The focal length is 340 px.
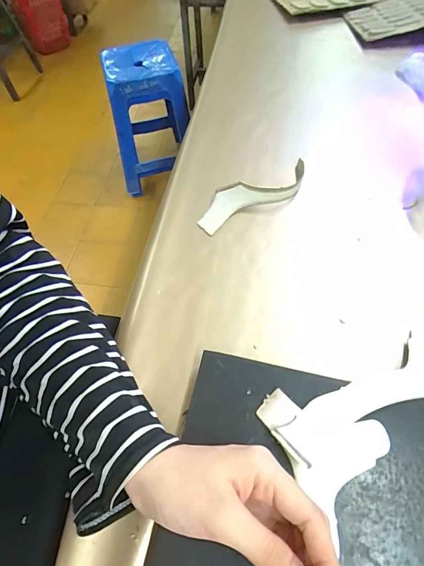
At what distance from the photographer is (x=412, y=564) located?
0.224m

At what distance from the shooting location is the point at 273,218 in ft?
1.369

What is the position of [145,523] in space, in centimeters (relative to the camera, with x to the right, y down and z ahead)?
(-5.1, 18.2, 25.7)

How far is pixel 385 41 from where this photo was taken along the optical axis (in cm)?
58.1

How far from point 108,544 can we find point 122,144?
1249 millimetres

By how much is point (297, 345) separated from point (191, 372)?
106 mm

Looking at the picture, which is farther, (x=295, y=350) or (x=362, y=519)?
(x=295, y=350)

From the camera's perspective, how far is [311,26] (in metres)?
0.612

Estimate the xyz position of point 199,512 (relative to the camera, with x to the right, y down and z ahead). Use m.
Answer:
(-0.007, 0.129, 0.191)

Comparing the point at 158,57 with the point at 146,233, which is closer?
the point at 158,57

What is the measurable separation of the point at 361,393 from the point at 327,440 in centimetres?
4.9

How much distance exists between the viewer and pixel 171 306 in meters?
0.359

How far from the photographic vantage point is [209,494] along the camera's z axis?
19.5cm

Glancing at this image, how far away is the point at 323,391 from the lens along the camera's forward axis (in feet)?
0.924

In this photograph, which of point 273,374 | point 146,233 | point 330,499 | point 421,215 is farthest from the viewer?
point 146,233

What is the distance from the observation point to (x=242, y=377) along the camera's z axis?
29.3 cm

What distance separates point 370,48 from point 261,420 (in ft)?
2.094

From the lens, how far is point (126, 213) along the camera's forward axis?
1.341 m

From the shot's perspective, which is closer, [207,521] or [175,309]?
[207,521]

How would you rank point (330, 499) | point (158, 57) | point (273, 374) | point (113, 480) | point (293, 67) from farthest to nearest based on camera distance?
point (158, 57) → point (293, 67) → point (273, 374) → point (330, 499) → point (113, 480)

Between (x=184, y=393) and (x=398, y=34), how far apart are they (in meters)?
0.689

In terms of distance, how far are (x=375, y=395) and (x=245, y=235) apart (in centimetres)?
21.9

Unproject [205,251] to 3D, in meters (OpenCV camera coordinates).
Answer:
(-0.008, -0.038, 0.400)
